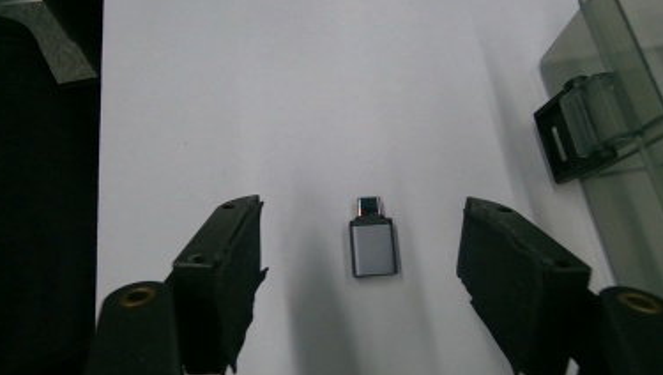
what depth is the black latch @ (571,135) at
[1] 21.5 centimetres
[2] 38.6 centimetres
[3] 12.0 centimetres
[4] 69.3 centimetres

3

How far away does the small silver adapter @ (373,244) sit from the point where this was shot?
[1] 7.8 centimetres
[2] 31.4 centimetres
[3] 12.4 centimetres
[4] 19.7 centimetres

3

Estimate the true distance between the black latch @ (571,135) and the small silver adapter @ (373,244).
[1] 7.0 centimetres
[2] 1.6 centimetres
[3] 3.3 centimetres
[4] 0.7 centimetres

1

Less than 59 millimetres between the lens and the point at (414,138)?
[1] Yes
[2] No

2

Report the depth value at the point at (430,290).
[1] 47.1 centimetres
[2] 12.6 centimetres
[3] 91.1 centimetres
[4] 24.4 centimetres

2

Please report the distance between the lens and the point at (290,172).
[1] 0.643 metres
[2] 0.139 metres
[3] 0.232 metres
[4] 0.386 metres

2

